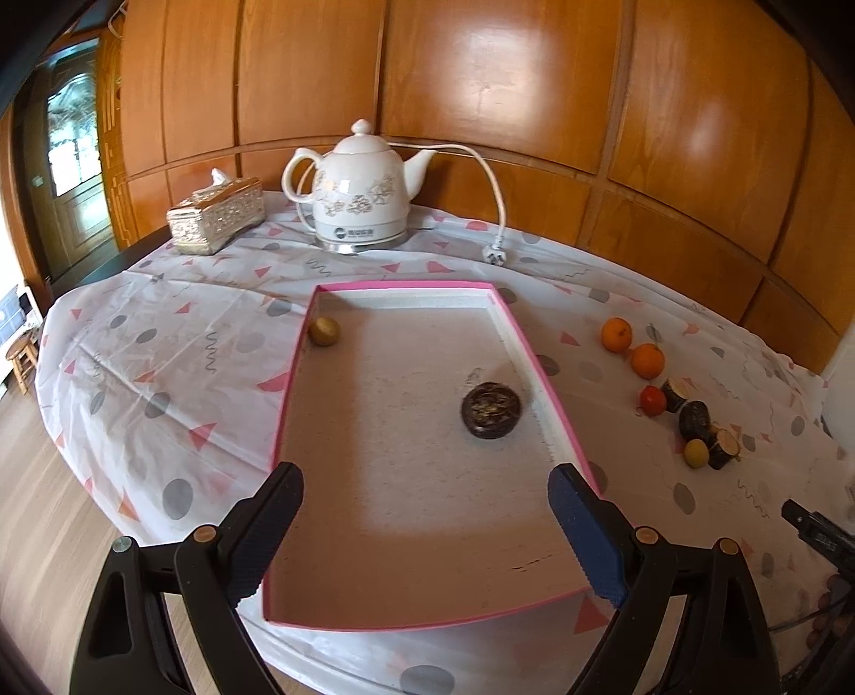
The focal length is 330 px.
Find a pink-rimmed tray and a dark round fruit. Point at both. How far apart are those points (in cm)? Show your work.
Pink-rimmed tray: at (422, 522), depth: about 17.9 cm
Dark round fruit: at (491, 409), depth: about 21.8 cm
Difference across the image: about 7.8 cm
Depth difference = 21.8 - 17.9 = 3.9 cm
Total distance = sqrt(difference across the image^2 + depth difference^2) = sqrt(7.8^2 + 3.9^2) = 8.7 cm
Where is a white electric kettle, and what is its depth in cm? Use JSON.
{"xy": [363, 189], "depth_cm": 38.3}
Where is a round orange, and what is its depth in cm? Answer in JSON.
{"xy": [615, 334], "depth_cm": 31.3}
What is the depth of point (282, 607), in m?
0.130
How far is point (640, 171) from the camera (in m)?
0.353
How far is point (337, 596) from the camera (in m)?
0.141
